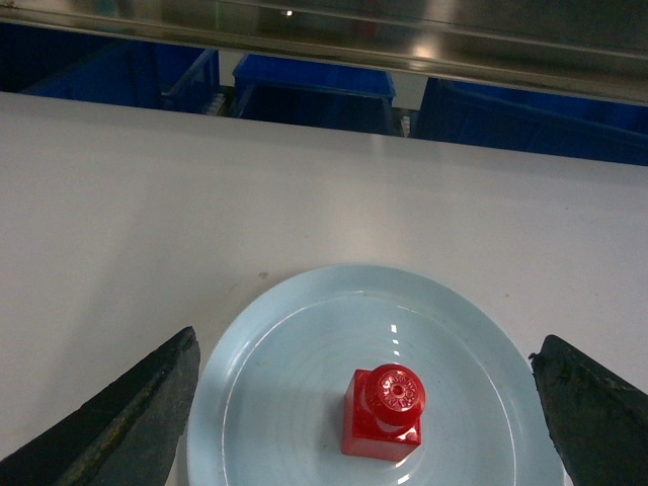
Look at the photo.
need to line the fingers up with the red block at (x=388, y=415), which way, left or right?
Right
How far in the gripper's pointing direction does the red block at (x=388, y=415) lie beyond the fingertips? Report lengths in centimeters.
Around 3.2cm
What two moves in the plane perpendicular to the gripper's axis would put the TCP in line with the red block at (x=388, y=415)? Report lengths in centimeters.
Right: 1.4cm, then down: 6.9cm
